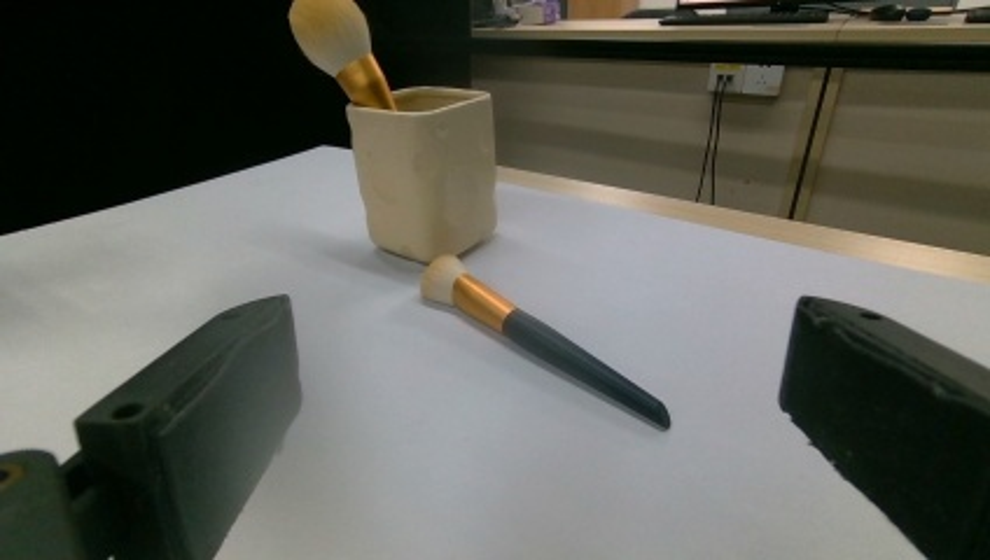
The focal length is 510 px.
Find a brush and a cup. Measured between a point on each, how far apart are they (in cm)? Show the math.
Brush: at (332, 40), depth ≈ 31.7 cm
Cup: at (421, 145), depth ≈ 31.4 cm
Offset across the image ≈ 8.8 cm
Depth offset = 31.7 - 31.4 = 0.3 cm
Total distance = √(offset across the image² + depth offset²) = √(8.8² + 0.3²) = 8.8 cm
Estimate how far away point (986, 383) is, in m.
0.058
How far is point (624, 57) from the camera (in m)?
1.083
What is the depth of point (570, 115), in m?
1.602
